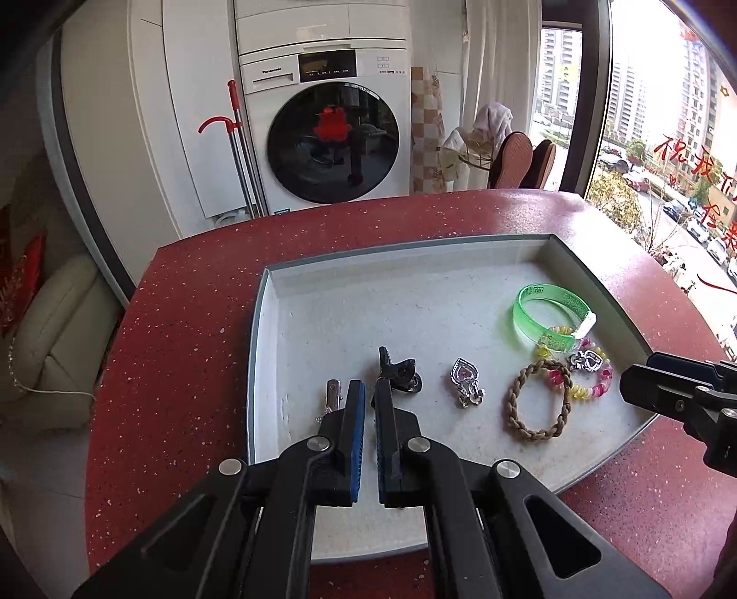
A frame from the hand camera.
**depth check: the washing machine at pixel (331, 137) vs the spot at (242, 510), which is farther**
The washing machine at pixel (331, 137)

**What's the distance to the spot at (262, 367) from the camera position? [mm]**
171 millimetres

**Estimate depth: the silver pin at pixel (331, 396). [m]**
0.169 metres

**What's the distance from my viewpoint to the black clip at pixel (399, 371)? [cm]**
16.9 centimetres

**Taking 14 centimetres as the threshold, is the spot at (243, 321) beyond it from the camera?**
Yes

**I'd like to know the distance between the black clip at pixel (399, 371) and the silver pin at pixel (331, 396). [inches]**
1.8 inches

